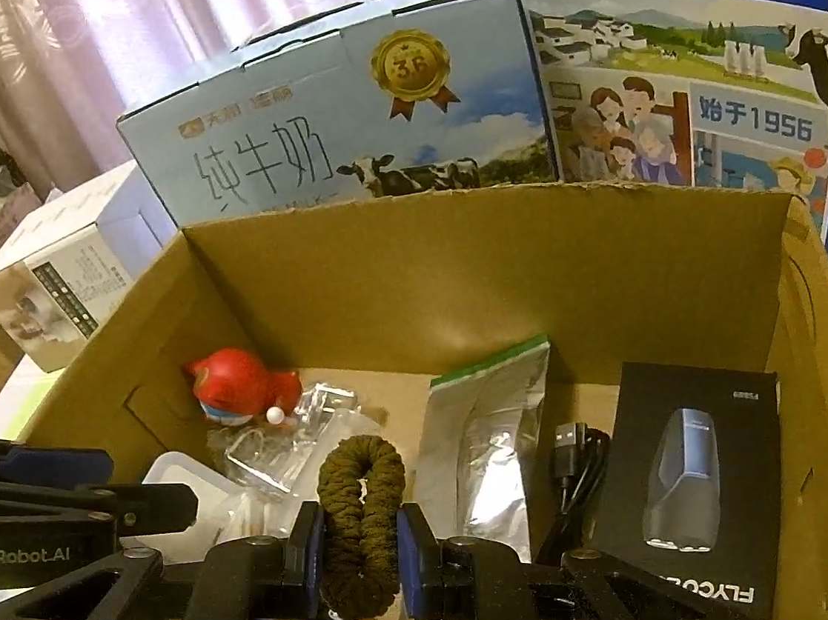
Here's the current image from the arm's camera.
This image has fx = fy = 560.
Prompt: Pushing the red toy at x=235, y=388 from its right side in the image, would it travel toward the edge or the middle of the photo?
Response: the edge

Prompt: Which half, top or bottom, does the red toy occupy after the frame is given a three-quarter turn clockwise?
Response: bottom

